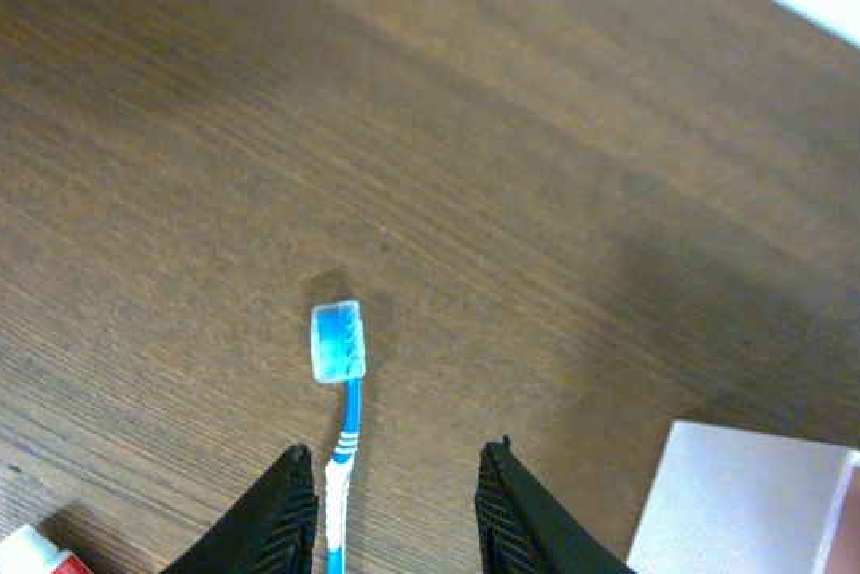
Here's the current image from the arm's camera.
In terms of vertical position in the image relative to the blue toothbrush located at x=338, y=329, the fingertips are further down.
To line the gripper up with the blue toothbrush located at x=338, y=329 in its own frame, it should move 2.8 cm left and 4.9 cm down.
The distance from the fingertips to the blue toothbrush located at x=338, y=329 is 14.6 cm.
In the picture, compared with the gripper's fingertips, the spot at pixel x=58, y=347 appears higher.
